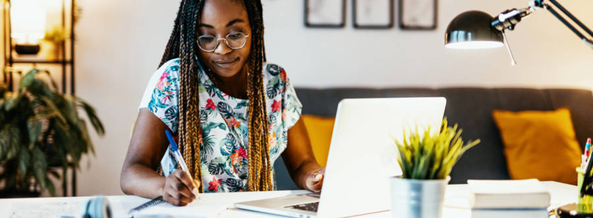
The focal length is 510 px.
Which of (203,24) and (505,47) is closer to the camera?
(203,24)

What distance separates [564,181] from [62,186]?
2.41 metres

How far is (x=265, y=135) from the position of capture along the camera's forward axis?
55.1 inches

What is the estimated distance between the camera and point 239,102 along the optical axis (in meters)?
1.39

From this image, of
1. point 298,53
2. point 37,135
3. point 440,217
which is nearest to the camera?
point 440,217

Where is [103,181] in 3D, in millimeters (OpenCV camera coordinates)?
(-1016, 384, 2693)

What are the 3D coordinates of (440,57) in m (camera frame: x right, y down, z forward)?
(0.81, -0.29, 2.89)

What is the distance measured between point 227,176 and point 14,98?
1.46m

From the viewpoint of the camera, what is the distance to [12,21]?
2502 mm

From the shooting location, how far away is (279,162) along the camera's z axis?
7.70 feet

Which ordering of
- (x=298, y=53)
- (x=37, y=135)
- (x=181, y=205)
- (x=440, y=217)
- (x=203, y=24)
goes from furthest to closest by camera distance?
(x=298, y=53), (x=37, y=135), (x=203, y=24), (x=181, y=205), (x=440, y=217)

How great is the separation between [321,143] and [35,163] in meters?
1.28

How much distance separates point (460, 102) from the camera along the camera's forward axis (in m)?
2.61

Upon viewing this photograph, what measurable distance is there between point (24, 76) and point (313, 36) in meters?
1.42

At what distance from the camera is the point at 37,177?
7.42 feet

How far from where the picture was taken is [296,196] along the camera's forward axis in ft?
3.72

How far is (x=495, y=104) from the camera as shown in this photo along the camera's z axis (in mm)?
2623

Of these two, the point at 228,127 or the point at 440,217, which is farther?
the point at 228,127

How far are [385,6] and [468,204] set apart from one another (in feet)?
6.11

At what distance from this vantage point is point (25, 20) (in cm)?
248

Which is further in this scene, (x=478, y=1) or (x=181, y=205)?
(x=478, y=1)

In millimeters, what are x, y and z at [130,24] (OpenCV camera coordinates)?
(-858, -437, 2635)

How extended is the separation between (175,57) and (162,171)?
12.5 inches
